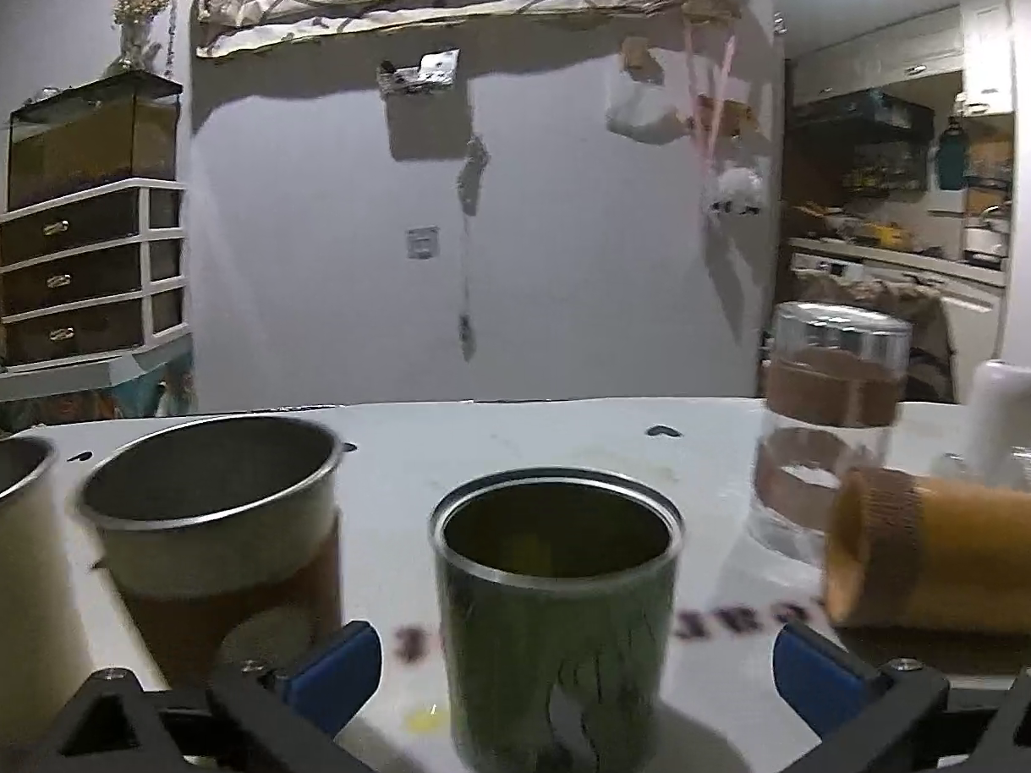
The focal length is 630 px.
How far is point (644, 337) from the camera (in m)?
1.16
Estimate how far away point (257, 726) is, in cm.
7.4
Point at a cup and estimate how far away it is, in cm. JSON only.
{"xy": [580, 664], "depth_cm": 16.0}
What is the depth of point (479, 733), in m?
0.18
